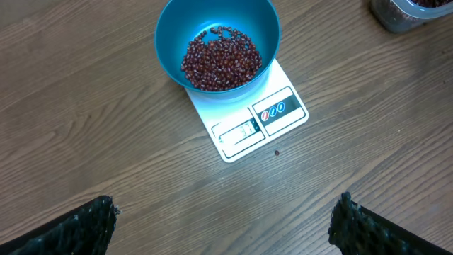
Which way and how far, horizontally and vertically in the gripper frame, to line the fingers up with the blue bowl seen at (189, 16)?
Left: 59 millimeters / up: 71 millimeters.
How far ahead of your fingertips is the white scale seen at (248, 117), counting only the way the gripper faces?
260 millimeters.
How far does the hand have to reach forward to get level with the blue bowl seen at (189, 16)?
320 millimeters.
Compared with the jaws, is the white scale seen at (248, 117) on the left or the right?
Right.
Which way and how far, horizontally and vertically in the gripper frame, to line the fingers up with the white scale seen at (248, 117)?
Right: 32 millimeters / down: 72 millimeters.
